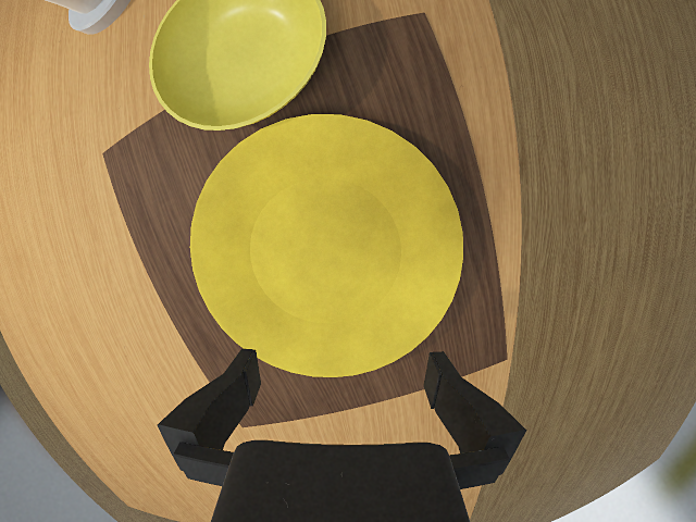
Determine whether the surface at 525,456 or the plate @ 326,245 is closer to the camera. the plate @ 326,245
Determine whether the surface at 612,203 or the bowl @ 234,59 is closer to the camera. the bowl @ 234,59
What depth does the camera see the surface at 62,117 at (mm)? roughly 205 millimetres
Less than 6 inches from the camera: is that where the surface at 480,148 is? no
